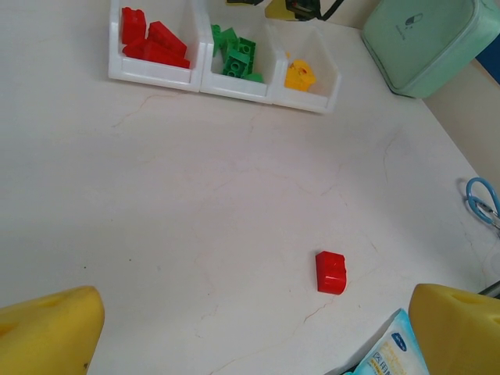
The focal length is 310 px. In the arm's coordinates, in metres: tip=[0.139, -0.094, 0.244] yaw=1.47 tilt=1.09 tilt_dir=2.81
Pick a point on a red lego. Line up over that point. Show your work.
Red lego: pixel (330, 265)
Going straight down, the gripper lands at: (151, 362)
Offset right in the image ≈ 0.196 m
Offset up in the image ≈ 0.109 m
Image right, in the arm's axes = (cos(yaw), sin(yaw)) = (cos(1.47), sin(1.47)) = (0.101, 0.995)
Image up, in the arm's axes = (-sin(yaw), cos(yaw)) = (-0.995, 0.101)
Move = offset right × image right + offset up × image up = 0.196 × (0.101, 0.995) + 0.109 × (-0.995, 0.101) = (-0.089, 0.206) m
New position = tip + move = (0.139, -0.094) + (-0.089, 0.206) = (0.050, 0.112) m
Distance to move = √((-0.089)² + 0.206²) = 0.224 m
Lined up before the move (within 0.02 m)? 0.224 ≥ 0.02, so no
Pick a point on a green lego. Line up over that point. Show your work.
Green lego: pixel (237, 62)
Going straight down, the gripper lands at: (151, 362)
Offset right in the image ≈ 0.051 m
Offset up in the image ≈ 0.391 m
Image right, in the arm's axes = (cos(yaw), sin(yaw)) = (cos(1.47), sin(1.47)) = (0.101, 0.995)
Image up, in the arm's axes = (-sin(yaw), cos(yaw)) = (-0.995, 0.101)
Move = offset right × image right + offset up × image up = 0.051 × (0.101, 0.995) + 0.391 × (-0.995, 0.101) = (-0.384, 0.090) m
New position = tip + move = (0.139, -0.094) + (-0.384, 0.090) = (-0.245, -0.004) m
Distance to move = √((-0.384)² + 0.090²) = 0.394 m
Lined up before the move (within 0.02 m)? 0.394 ≥ 0.02, so no
